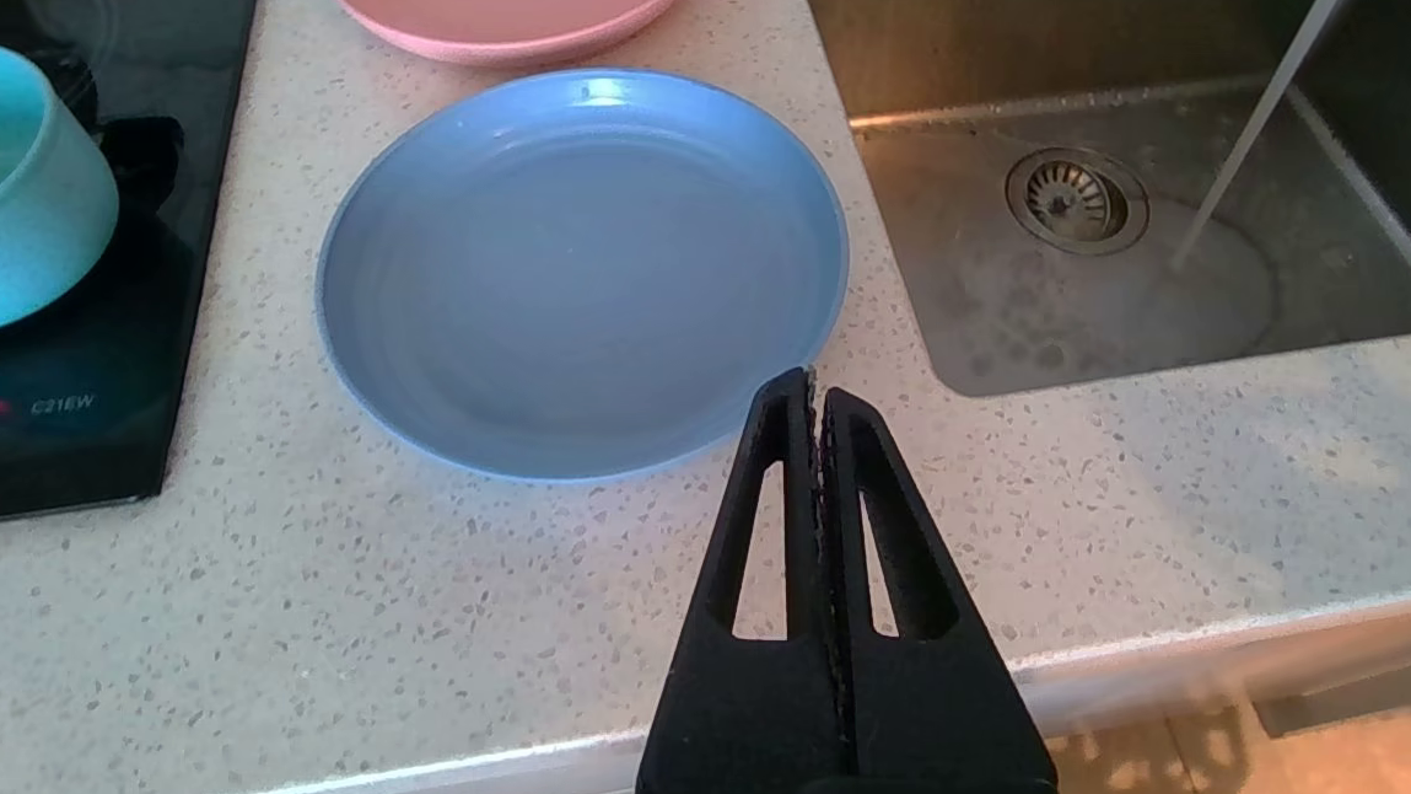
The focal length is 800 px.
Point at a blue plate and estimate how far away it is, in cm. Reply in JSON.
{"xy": [585, 257], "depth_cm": 32.3}
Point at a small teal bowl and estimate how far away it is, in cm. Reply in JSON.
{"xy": [27, 175], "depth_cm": 26.6}
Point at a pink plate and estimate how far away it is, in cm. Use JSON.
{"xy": [513, 39], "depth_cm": 38.3}
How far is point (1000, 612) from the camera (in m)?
0.267
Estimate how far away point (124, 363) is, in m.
0.292
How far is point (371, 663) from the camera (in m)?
0.251
